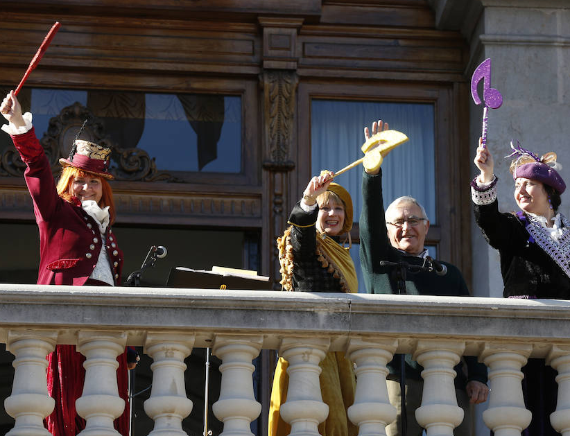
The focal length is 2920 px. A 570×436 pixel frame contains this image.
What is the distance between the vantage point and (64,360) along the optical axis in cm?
1258

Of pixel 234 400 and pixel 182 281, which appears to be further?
pixel 182 281

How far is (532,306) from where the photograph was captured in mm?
11866

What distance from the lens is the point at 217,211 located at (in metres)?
18.8

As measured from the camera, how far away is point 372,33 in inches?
772

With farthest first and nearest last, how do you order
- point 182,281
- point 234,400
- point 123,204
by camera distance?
point 123,204, point 182,281, point 234,400

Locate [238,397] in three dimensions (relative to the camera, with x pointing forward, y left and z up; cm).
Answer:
(1134, 18, -70)

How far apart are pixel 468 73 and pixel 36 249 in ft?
19.0

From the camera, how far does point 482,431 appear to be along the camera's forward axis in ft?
56.5

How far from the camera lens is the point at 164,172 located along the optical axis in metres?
18.9

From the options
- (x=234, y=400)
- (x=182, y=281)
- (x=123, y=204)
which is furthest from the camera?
(x=123, y=204)

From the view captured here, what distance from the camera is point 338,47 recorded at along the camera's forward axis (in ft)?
64.0

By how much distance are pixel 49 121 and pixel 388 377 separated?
237 inches

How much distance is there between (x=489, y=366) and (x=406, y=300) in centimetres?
46

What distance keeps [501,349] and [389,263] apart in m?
1.12

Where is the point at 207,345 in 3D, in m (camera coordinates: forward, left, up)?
(11.74, 0.31, -0.51)

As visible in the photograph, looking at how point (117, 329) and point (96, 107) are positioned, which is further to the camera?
point (96, 107)

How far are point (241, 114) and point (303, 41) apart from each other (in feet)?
2.20

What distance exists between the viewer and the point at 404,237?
46.5 ft

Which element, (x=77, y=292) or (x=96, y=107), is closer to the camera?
(x=77, y=292)

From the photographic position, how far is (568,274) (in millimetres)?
13107

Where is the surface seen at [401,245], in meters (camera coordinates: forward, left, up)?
(14.18, -0.56, -0.13)

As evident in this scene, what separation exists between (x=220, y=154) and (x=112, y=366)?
25.4 feet
